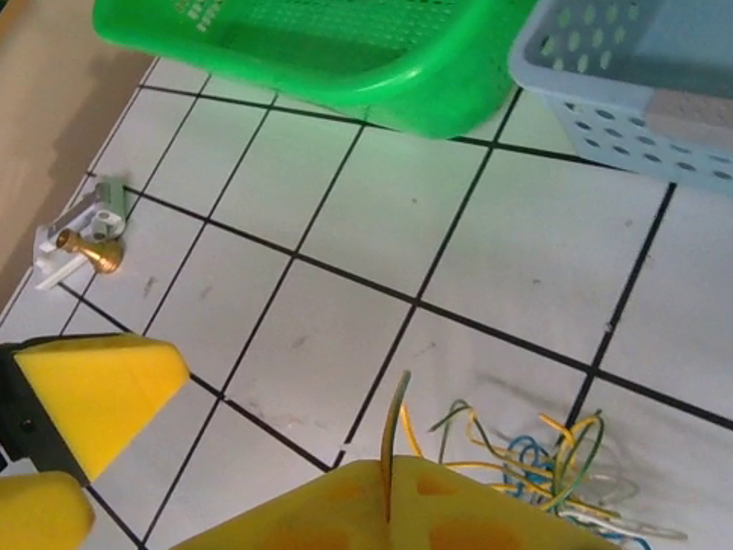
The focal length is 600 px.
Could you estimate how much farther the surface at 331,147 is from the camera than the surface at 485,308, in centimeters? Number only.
10.6
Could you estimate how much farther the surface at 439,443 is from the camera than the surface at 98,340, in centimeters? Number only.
5.5
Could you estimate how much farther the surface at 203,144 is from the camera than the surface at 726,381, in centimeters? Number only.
25.6
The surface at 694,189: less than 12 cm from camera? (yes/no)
no
